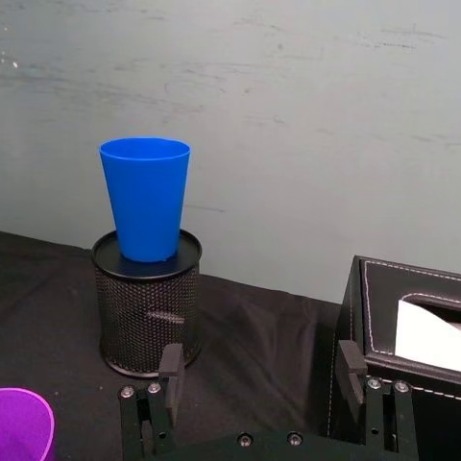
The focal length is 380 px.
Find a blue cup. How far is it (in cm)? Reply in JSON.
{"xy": [144, 168], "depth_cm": 24.1}
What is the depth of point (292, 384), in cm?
31.0
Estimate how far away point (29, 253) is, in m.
0.455
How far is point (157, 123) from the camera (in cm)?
69.7
